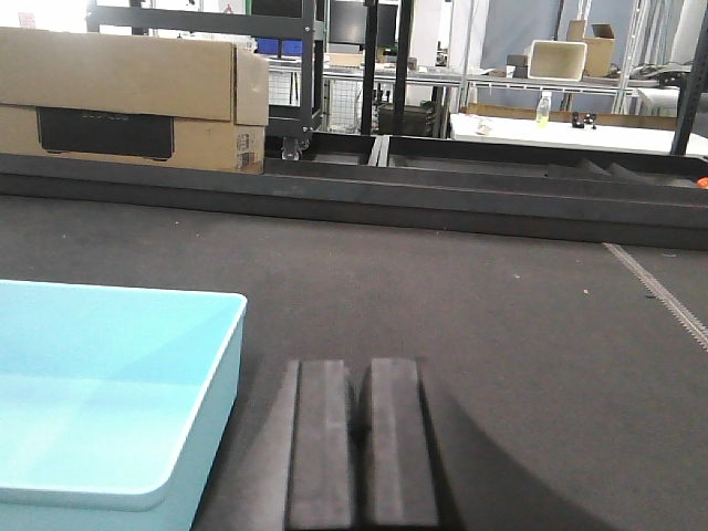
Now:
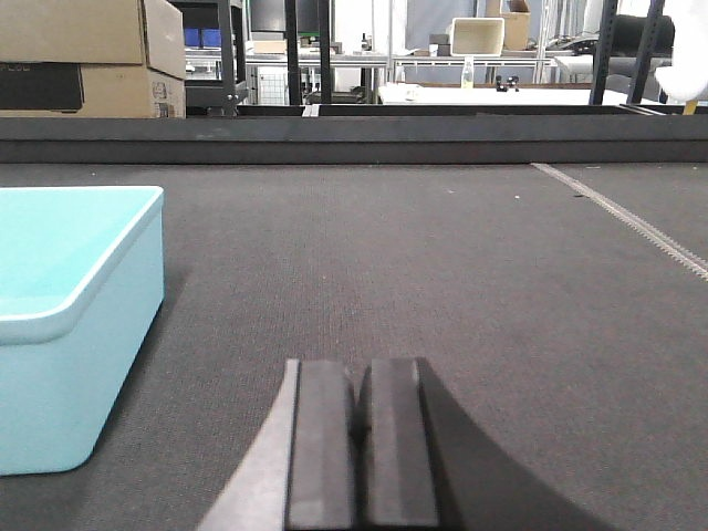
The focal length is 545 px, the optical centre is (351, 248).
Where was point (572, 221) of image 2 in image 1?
[641, 332]
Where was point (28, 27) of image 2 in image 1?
[129, 80]
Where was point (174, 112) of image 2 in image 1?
[254, 158]
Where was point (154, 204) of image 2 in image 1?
[239, 320]
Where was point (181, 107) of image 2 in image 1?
[261, 151]
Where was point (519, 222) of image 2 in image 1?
[585, 328]
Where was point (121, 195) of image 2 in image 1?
[208, 300]
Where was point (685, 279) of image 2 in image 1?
out of view
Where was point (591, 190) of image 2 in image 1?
[664, 290]
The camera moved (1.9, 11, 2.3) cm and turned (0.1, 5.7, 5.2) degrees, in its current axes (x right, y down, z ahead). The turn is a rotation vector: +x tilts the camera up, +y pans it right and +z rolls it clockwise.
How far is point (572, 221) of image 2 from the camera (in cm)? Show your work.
Same point in image 1: (641, 332)
Lens distortion: small
Corrected for the turn = (641, 332) rotated by (-0.1, -5.7, -5.2) degrees = (581, 306)
Parallax in y = 306 - 221 = 85 px
Pixels from centre = 306 - 248 = 58 px
Depth = (focal length * move down - pixels from centre * move ahead) / parallax = (545 * 11 - 58 * 2.3) / 85 = (5995 - 133.4) / 85 = 5861.6 / 85 = 69.0 cm
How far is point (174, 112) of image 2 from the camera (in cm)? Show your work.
Same point in image 1: (254, 158)
Lens distortion: small
Corrected for the turn = (254, 158) rotated by (-0.1, -5.7, -5.2) degrees = (189, 169)
Parallax in y = 169 - 112 = 57 px
Pixels from centre = 169 - 248 = -79 px
Depth = (focal length * move down - pixels from centre * move ahead) / parallax = (545 * 11 - (-79) * 2.3) / 57 = (5995 - (-181.7)) / 57 = 6176.7 / 57 = 108.4 cm
